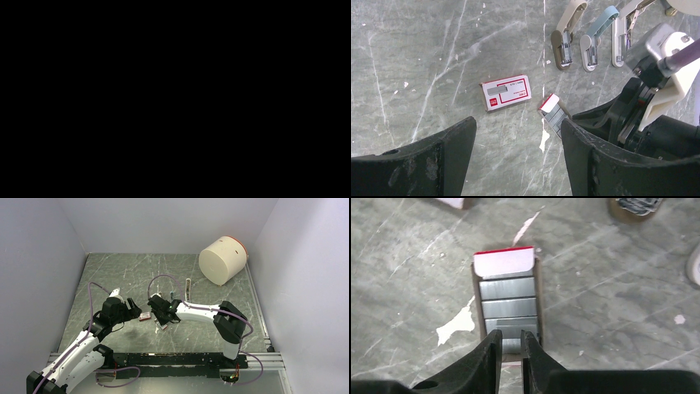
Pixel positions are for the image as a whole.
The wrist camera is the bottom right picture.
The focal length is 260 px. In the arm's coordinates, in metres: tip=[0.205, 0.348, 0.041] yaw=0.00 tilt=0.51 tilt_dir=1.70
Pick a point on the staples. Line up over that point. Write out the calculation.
Staples: at (508, 299)
Where the gripper would land: (515, 318)
Error right in the picture: about -0.004 m
Error up in the picture: about 0.014 m
Picture right, in the arm's axes = (cos(yaw), sin(yaw)) = (cos(0.00), sin(0.00)) = (1.000, 0.000)
Picture up, in the arm's axes = (-sin(yaw), cos(yaw)) = (0.000, 1.000)
Move = error right * picture right + error up * picture up = -0.004 * (1.000, 0.000) + 0.014 * (0.000, 1.000) = (-0.004, 0.014) m
Goal = tip + move = (0.205, 0.348) + (-0.004, 0.014) = (0.201, 0.362) m
Length of the move = sqrt((-0.004)^2 + 0.014^2) = 0.015 m
Already lined up (within 0.02 m)? 0.015 < 0.02, so yes
